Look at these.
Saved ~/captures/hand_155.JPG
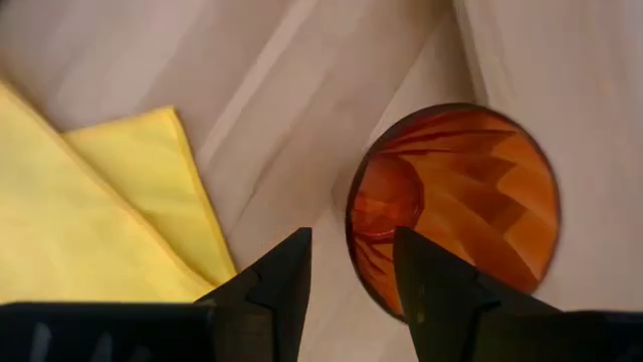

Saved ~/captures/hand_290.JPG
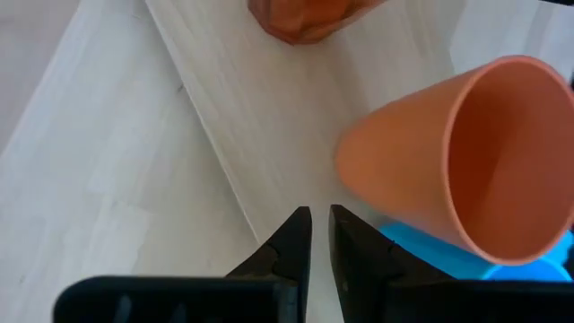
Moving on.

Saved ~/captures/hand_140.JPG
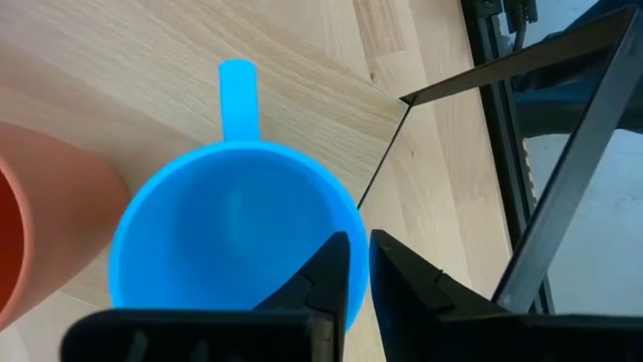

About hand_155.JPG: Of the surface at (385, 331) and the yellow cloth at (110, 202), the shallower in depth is the yellow cloth at (110, 202).
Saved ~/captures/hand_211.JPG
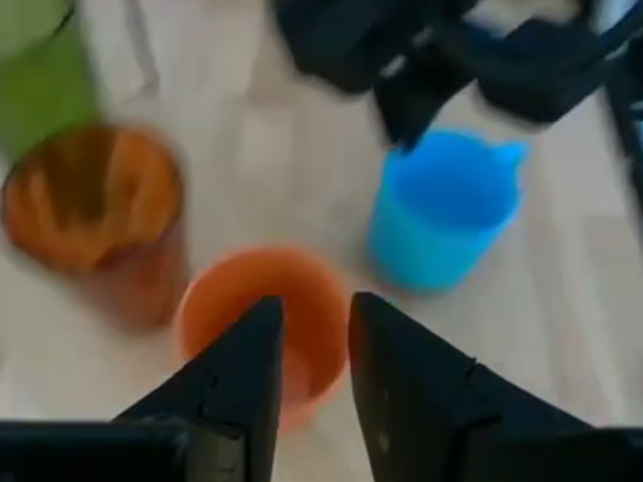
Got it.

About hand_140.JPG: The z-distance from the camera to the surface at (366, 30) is 25.2 cm.
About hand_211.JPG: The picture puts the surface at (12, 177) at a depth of 24.1 cm.
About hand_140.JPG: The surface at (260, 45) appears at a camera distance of 19.9 cm.
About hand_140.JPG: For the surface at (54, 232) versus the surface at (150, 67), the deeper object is the surface at (150, 67).
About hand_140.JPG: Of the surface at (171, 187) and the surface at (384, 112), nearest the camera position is the surface at (171, 187).
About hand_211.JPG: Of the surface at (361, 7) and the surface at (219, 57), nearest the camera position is the surface at (361, 7).
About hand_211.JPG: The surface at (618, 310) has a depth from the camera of 40.9 cm.
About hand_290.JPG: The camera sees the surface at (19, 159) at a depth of 17.7 cm.
